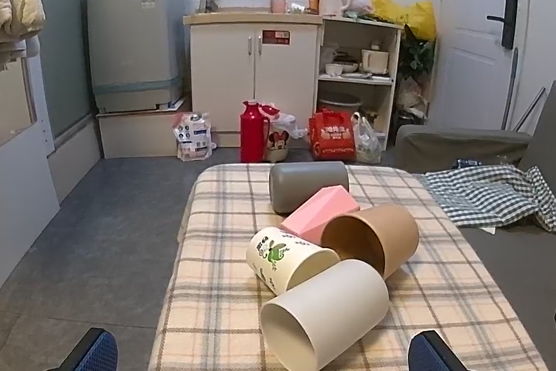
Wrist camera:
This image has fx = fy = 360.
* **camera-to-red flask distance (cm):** 168.4
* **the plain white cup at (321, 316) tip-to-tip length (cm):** 11.9
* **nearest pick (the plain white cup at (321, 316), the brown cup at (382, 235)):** plain white cup
